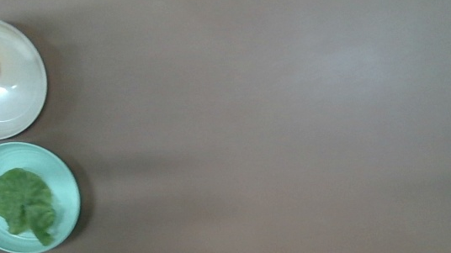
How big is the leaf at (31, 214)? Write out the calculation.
Real size ≈ 14.2 cm
Edges: (5, 172), (49, 243)
Size in the image = √((49 − 5)² + (243 − 172)²) = 84 px
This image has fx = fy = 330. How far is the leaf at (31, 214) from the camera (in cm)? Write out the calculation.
Distance = focal length × real size ÷ size in the image = 330 × 14.2 ÷ 84 = 55.8 cm
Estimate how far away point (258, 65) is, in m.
0.554
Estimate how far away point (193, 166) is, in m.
0.576
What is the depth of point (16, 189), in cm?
54.9
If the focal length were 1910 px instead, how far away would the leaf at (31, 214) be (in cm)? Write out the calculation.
Distance = focal length × real size ÷ size in the image = 1910 × 14.2 ÷ 84 = 322.9 cm
